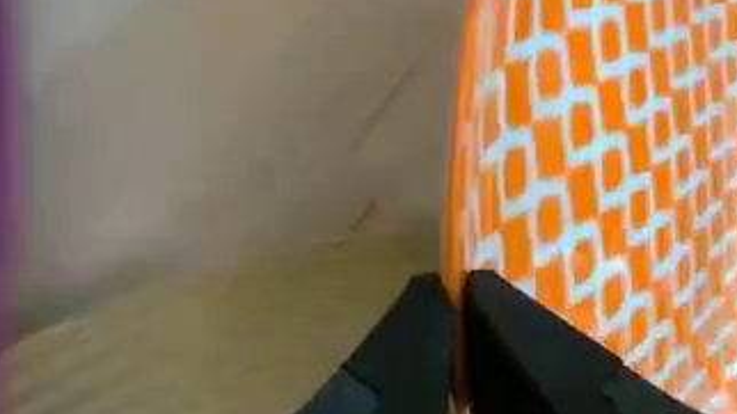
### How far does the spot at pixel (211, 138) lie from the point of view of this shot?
Approx. 6.1 in

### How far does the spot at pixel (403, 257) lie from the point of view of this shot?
Approx. 6.9 in

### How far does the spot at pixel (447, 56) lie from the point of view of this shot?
Approx. 7.3 in

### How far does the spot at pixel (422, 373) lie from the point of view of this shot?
Approx. 2.8 in

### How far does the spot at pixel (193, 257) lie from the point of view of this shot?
Approx. 6.0 in

